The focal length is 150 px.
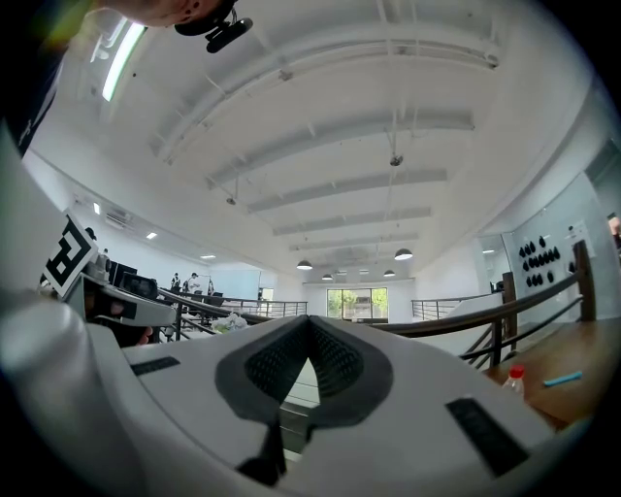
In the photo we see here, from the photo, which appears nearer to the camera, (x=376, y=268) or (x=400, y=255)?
(x=400, y=255)

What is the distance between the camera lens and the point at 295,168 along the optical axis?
286.9cm

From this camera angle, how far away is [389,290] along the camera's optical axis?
5384 mm

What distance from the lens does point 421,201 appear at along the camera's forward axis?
3404mm

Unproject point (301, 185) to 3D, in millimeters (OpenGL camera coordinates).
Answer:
(-263, 1432, -3388)

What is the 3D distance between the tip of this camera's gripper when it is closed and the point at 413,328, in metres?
0.80

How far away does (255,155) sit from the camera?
2.47m

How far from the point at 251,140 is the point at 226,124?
512 millimetres

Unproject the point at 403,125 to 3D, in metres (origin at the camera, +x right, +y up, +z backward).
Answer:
(1.411, 1.848, -1.658)

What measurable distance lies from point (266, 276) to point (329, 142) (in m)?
5.48

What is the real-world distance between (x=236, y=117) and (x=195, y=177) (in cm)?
190.4

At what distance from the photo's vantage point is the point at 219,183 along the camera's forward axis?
9.459 ft

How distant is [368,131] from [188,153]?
3.39 metres

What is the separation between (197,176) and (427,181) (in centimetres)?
529.1

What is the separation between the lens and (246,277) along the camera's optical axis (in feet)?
19.23

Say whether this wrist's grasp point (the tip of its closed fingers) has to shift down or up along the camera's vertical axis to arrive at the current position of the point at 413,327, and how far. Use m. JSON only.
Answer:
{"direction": "down", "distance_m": 0.368}

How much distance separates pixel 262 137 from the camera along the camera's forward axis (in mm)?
2114

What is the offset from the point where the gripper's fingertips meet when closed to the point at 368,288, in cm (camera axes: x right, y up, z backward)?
(232.7, -177.0, -556.0)

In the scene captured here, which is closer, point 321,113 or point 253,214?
point 321,113

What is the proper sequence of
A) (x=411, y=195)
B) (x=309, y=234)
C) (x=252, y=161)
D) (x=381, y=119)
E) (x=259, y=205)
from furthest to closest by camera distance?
(x=309, y=234), (x=259, y=205), (x=411, y=195), (x=252, y=161), (x=381, y=119)

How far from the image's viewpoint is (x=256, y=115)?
5.671 ft

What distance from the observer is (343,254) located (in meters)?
6.18

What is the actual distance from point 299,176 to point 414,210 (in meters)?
3.51

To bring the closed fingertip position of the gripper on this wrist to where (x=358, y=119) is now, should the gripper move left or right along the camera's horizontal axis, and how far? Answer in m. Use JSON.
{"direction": "right", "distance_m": 0.726}

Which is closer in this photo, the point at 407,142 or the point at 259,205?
the point at 407,142

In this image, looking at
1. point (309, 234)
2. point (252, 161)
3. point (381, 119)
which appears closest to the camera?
point (381, 119)

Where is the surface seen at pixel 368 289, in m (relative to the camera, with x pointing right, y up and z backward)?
(2.321, -1.864, -5.663)
